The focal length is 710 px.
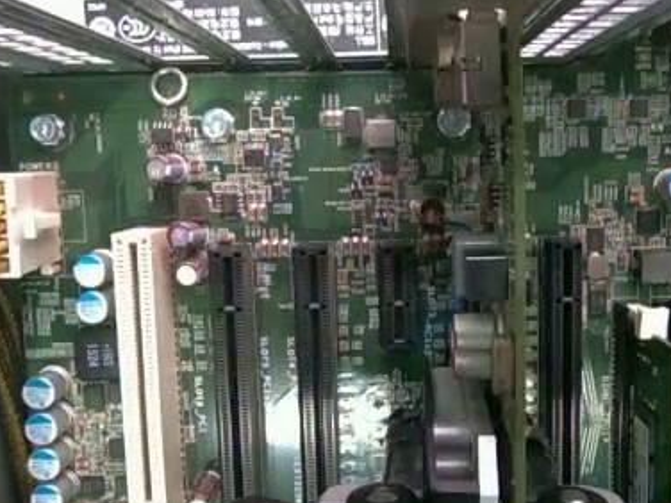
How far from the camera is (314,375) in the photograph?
0.597 ft

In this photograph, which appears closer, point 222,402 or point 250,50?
point 250,50

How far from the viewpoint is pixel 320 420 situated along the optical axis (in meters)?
0.183

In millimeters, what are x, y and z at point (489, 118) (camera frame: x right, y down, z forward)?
(38, -33, 169)

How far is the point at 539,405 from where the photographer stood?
0.176 metres

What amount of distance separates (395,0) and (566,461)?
0.125m

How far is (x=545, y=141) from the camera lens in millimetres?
171

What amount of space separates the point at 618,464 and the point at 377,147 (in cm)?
10.4

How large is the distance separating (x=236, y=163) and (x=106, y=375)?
0.204 feet

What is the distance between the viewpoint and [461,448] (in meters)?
0.115

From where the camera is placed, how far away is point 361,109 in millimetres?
174

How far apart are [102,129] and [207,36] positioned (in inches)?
2.21

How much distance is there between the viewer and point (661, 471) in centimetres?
15.7

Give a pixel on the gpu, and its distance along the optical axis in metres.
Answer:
[513,375], 0.122 metres

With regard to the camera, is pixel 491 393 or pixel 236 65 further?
pixel 236 65

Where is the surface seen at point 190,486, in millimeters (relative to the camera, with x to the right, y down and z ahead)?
(-37, 60, 187)

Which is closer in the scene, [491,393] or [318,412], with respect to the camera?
[491,393]

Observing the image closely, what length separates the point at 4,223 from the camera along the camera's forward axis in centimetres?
16.1
